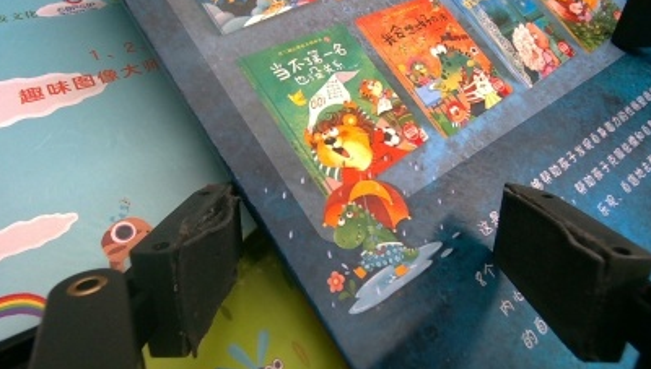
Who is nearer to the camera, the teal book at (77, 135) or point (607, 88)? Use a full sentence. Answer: Of the teal book at (77, 135) and point (607, 88), the lower depth value goes to the teal book at (77, 135).
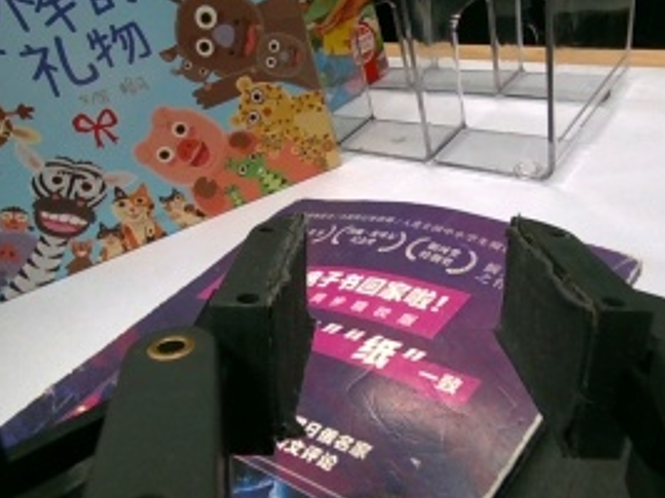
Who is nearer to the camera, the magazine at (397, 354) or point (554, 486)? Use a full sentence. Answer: Of the magazine at (397, 354) and point (554, 486), the lower depth value goes to point (554, 486).
